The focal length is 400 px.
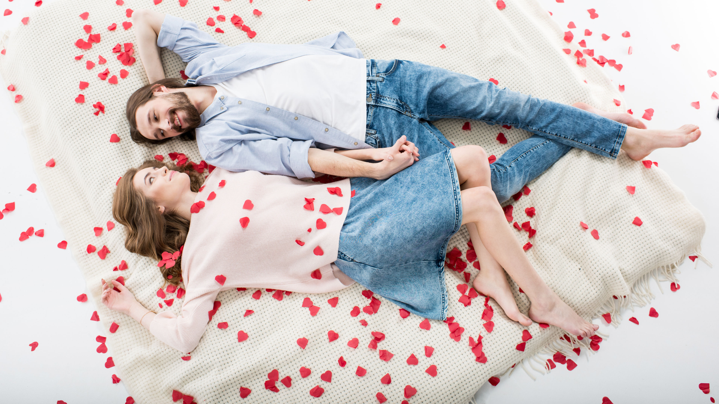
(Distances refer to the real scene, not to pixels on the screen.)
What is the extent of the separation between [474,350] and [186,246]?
1248mm

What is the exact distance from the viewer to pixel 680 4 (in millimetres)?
2303

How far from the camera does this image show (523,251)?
64.6 inches

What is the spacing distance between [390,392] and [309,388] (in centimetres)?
32

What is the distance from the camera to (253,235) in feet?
5.24

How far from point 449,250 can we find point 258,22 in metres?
1.52

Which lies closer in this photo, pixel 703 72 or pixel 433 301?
pixel 433 301

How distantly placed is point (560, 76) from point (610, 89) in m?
0.30

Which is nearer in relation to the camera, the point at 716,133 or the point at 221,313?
the point at 221,313

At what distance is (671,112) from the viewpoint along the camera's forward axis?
6.84 feet

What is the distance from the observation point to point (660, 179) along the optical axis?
1815mm

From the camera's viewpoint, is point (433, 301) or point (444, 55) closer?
point (433, 301)

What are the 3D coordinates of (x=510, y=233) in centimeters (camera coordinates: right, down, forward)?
(60, 13, 160)

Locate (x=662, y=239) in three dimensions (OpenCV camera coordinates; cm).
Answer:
(130, 16, 173)

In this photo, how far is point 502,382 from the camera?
5.55ft

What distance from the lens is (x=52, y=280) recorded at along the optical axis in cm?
184

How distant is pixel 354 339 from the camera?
1.64 metres

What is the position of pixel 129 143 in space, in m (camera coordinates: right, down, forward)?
(-1.10, -0.28, 1.92)

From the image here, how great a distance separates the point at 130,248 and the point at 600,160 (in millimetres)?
2110

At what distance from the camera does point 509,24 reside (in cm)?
212

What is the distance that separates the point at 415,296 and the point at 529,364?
1.91 feet
